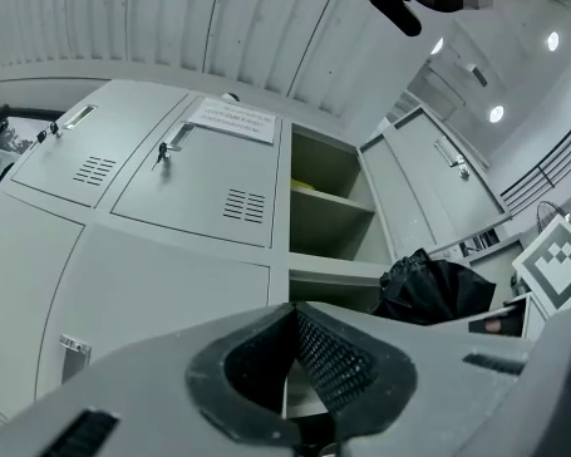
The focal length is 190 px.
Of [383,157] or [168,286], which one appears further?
[383,157]

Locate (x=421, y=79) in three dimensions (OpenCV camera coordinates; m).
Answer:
(2.881, -3.095, 2.761)

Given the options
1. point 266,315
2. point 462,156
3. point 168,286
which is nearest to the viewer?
point 266,315

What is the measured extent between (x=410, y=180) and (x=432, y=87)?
15.683ft

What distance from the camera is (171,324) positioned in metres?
0.203

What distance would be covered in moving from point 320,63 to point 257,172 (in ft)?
4.717

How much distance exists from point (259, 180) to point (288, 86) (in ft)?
4.762

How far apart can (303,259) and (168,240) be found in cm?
21.0

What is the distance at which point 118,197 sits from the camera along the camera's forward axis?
0.252 meters

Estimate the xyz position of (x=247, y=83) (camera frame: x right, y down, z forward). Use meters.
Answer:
(-0.326, -1.212, 1.316)

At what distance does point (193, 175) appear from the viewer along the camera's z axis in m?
0.324

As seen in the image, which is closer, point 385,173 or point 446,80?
point 385,173

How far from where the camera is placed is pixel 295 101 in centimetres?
142.6

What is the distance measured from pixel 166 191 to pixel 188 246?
11.2cm

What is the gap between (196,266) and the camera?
25.0 cm

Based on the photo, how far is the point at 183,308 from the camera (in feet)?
0.716

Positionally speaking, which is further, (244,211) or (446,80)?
(446,80)

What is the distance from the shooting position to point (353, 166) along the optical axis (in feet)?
2.116

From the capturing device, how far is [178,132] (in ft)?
1.186

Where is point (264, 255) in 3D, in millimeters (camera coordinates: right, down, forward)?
(-33, 42, 295)

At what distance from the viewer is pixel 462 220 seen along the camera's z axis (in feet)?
0.981

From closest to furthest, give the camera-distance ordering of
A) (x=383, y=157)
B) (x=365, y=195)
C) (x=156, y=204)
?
(x=156, y=204) → (x=383, y=157) → (x=365, y=195)

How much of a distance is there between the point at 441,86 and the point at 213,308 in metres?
5.431
